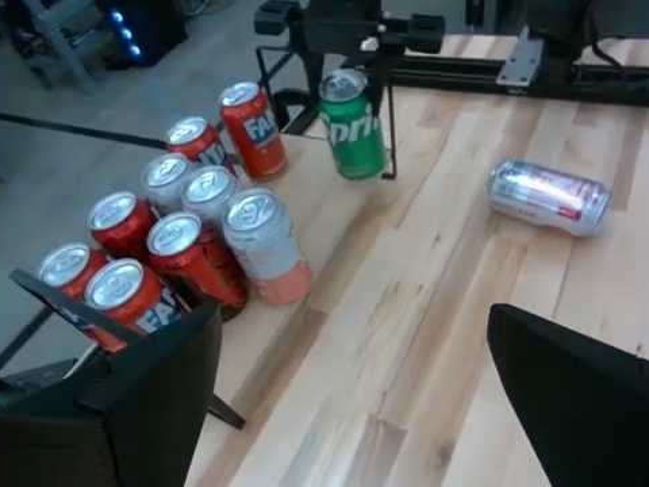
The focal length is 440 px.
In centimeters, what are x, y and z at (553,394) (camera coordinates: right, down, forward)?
(4.3, 2.8, 8.3)

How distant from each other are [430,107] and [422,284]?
35.6cm

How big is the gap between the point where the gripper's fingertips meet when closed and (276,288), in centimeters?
35.2

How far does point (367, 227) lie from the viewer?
0.59 m

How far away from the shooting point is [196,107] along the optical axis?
8.200ft

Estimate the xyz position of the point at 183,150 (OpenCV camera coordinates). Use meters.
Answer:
(-0.166, -0.109, 0.511)

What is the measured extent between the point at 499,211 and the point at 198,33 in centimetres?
325.7

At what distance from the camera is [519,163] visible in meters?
0.52

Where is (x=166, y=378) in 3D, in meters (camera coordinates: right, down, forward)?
(-0.028, 0.023, 0.075)

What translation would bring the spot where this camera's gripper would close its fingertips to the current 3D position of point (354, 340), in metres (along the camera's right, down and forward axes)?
(0.026, 0.088, 0.378)

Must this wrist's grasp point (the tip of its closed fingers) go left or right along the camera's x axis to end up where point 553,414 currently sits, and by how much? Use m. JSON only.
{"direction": "right", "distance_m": 0.035}

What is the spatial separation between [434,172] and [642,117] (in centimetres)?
29.3

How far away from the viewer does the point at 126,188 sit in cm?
215.0

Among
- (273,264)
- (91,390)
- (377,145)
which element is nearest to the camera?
(91,390)

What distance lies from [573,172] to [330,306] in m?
0.36

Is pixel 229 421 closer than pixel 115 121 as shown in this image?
Yes

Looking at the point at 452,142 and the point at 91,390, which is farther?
the point at 452,142

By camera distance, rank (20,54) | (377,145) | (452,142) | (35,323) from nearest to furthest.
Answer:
1. (377,145)
2. (452,142)
3. (35,323)
4. (20,54)

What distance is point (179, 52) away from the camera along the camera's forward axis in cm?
306.2

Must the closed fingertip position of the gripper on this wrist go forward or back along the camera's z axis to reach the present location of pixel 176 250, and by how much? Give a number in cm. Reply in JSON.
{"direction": "forward", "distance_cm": 28.5}

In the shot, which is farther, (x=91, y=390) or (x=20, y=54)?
(x=20, y=54)

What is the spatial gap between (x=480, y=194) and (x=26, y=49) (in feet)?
11.74

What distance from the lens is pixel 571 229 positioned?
490 millimetres

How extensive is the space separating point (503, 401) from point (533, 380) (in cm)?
37.0

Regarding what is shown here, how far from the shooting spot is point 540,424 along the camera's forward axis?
8.7cm

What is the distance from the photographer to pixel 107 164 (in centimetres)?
234.2

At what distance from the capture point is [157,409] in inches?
2.83
